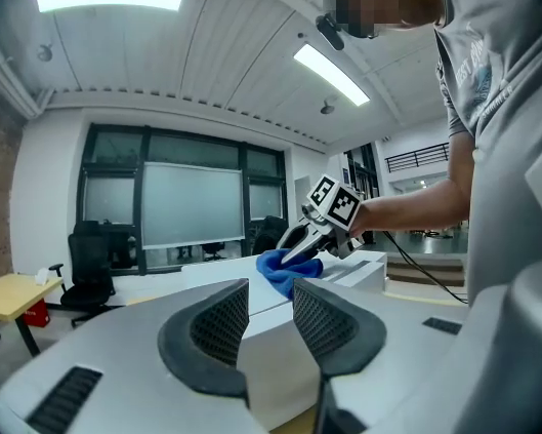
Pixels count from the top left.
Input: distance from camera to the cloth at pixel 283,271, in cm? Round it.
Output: Approximately 26 centimeters.
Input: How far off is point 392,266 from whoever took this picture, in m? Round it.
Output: Approximately 2.36 meters.
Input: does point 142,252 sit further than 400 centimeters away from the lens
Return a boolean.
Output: False
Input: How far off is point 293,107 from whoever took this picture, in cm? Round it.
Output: Approximately 222 centimeters.
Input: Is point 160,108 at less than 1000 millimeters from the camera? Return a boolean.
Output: False
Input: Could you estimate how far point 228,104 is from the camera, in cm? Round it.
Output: Approximately 206 centimeters.
